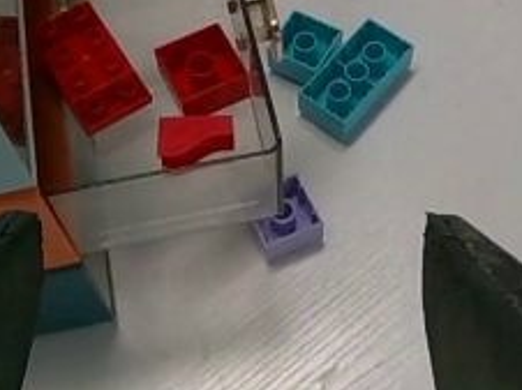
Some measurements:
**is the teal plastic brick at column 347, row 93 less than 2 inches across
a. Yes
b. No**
a

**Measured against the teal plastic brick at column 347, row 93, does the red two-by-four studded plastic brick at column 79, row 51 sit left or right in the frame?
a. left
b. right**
a

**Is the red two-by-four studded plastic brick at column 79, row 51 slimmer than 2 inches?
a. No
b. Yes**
b

